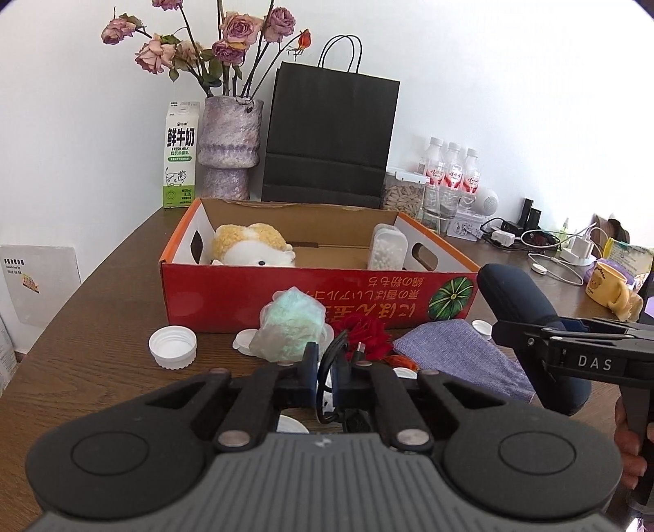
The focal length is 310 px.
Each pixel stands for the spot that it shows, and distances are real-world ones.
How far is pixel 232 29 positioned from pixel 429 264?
1.622 feet

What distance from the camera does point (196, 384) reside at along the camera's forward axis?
0.081 metres

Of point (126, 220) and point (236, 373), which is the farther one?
point (126, 220)

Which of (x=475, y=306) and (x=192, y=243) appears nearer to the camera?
(x=192, y=243)

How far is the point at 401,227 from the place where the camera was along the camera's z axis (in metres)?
0.489

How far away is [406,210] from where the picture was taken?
0.680 m

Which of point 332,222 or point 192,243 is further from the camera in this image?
point 332,222

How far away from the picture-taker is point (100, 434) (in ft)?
0.157

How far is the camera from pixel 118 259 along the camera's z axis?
1.193 ft

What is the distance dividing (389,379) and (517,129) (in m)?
0.974

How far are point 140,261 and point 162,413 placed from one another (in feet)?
1.236

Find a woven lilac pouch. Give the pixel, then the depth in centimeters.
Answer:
(462, 360), 26.9 centimeters

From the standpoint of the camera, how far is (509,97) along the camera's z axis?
674 mm

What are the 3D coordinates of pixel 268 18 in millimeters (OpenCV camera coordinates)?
(-98, -446, 390)

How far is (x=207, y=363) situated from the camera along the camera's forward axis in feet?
0.755

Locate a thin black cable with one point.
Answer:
(333, 350)

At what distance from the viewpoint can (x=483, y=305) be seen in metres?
0.396

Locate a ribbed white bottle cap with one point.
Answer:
[173, 348]

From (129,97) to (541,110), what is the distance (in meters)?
1.195

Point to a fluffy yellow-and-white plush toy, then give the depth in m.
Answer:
[249,246], 0.323 m

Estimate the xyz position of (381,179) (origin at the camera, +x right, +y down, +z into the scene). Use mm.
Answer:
(123, -201, 627)
